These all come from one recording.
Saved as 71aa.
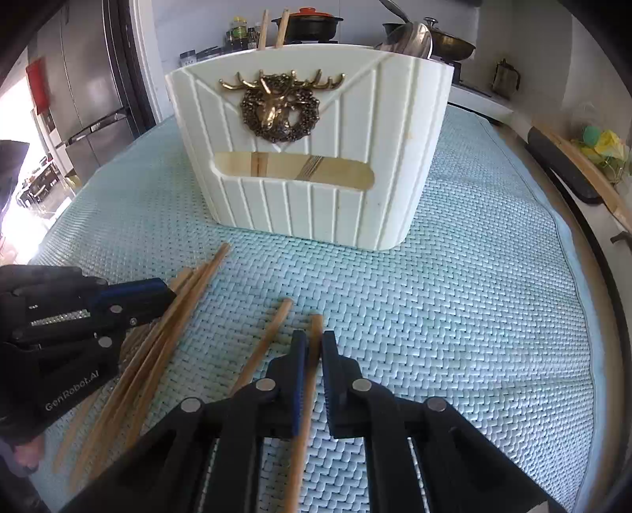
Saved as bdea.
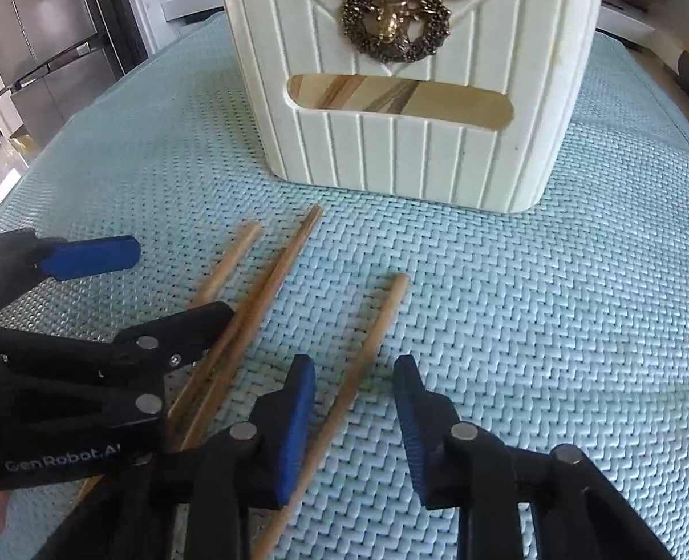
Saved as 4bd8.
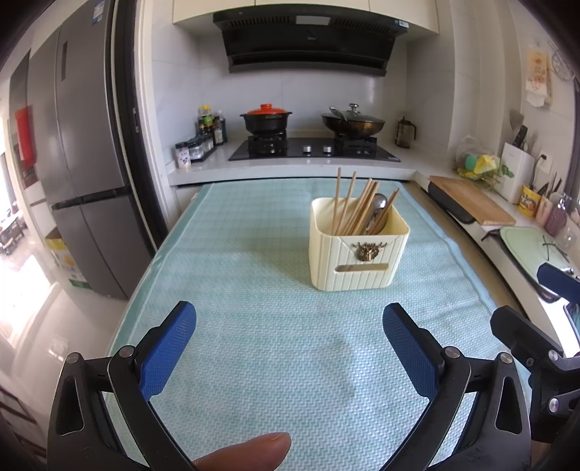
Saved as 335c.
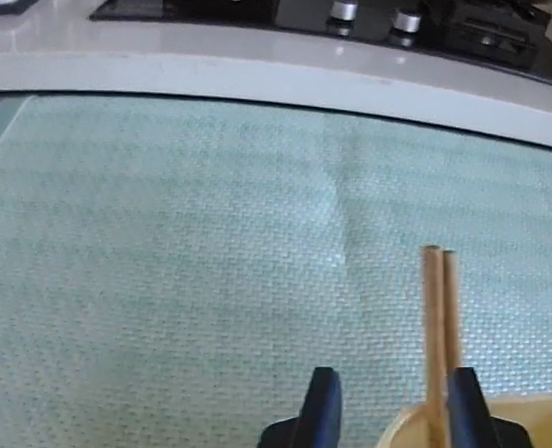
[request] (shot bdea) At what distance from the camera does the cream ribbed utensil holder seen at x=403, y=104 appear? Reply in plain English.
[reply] Around 13 centimeters.
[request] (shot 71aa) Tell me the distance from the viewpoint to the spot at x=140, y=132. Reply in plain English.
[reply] Looks like 60 centimeters.
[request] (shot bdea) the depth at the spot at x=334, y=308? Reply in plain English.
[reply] Close to 14 centimeters.
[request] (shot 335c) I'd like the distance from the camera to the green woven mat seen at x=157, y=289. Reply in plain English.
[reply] 35 centimeters, roughly.
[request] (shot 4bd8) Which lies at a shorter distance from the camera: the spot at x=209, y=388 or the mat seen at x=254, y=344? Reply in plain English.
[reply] The spot at x=209, y=388 is closer.
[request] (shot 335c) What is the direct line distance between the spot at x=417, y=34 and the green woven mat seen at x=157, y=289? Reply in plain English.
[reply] It's about 50 centimeters.
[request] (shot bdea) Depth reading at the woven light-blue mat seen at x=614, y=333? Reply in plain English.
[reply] Roughly 12 centimeters from the viewpoint.
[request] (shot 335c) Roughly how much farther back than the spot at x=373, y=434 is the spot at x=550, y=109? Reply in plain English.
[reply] Around 25 centimeters, I think.
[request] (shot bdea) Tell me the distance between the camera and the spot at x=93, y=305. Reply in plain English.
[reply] Around 16 centimeters.
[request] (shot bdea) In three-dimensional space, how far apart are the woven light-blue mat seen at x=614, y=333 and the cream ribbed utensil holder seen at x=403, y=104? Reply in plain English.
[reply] 14 centimeters
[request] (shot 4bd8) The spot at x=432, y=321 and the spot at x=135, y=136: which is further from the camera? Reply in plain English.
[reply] I think the spot at x=135, y=136.
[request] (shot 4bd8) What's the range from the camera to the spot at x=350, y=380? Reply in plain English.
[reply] 25 centimeters, roughly.
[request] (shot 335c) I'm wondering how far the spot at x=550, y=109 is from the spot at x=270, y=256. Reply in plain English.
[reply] My estimate is 41 centimeters.
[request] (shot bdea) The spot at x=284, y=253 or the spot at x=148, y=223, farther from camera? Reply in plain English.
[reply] That would be the spot at x=148, y=223.
